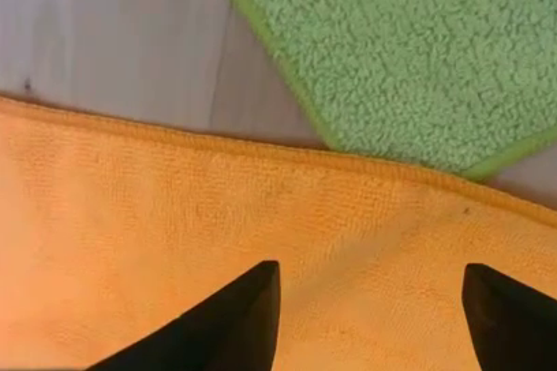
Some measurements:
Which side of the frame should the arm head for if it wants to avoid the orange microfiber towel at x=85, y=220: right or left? Right.
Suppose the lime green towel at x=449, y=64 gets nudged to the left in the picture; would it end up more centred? Yes.
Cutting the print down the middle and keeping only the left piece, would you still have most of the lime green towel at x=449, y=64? No.
